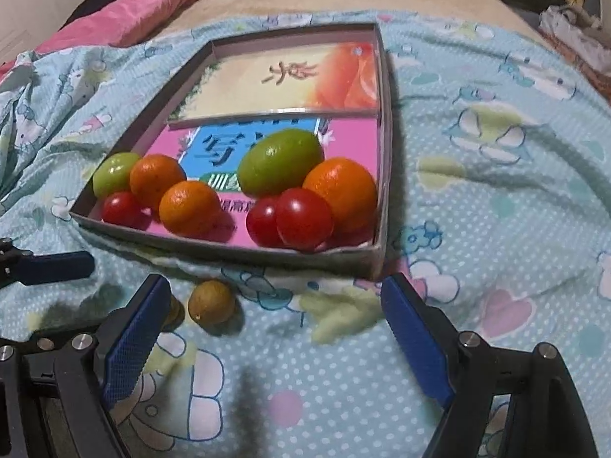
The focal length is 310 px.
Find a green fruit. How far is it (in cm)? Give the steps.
Pixel: (277, 165)
Edges: (237, 177), (321, 147)
Apparent span = √((321 − 237)² + (177 − 147)²) = 89 px
Real span ≈ 5.2 cm
Depth = focal length × real span ÷ apparent span = 310 × 5.2 ÷ 89 = 18.1 cm
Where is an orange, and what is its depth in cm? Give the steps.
Pixel: (346, 185)
Edges: (323, 162), (369, 225)
Apparent span = √((369 − 323)² + (225 − 162)²) = 78 px
Real span ≈ 4.1 cm
Depth = focal length × real span ÷ apparent span = 310 × 4.1 ÷ 78 = 16.3 cm
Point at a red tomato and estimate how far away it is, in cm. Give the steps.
Pixel: (305, 219)
Edges: (305, 189), (305, 250)
Apparent span = 250 − 189 = 61 px
Real span ≈ 2.7 cm
Depth = focal length × real span ÷ apparent span = 310 × 2.7 ÷ 61 = 13.7 cm
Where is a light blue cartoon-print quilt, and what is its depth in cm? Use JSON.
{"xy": [531, 222], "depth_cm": 14.8}
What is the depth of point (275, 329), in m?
0.153
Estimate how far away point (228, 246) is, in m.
0.148
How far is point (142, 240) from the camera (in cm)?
17.8
